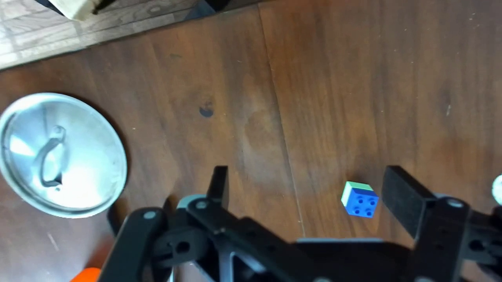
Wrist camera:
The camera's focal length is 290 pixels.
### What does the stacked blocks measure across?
About 5.0cm.

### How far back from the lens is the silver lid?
About 42.3cm.

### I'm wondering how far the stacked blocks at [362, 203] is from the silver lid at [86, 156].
About 39.4cm.

